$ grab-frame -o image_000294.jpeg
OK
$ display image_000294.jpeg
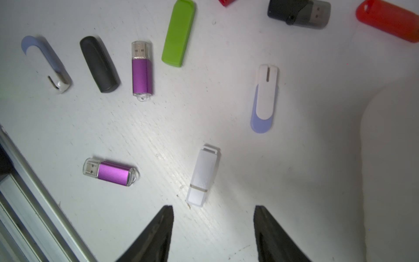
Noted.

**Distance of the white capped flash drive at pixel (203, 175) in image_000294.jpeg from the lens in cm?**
14 cm

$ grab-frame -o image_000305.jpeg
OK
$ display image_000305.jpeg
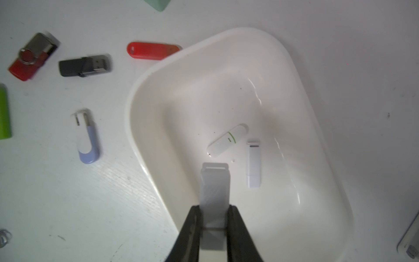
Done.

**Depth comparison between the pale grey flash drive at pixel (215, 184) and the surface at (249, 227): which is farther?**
the surface at (249, 227)

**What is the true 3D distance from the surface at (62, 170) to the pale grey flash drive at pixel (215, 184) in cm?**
21 cm

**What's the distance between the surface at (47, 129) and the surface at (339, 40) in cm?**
40 cm

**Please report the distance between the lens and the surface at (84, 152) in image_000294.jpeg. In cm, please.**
15 cm

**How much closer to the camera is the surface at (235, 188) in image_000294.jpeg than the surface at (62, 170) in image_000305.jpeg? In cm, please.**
4 cm

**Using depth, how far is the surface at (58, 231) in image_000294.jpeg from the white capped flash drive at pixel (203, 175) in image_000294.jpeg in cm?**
17 cm

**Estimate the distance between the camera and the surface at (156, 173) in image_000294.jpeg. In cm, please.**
15 cm

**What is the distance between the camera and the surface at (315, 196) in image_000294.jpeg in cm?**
14 cm

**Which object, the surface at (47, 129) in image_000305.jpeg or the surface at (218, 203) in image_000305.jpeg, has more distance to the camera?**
the surface at (47, 129) in image_000305.jpeg

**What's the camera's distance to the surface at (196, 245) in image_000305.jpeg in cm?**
7 cm

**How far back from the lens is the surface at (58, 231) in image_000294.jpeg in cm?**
16 cm

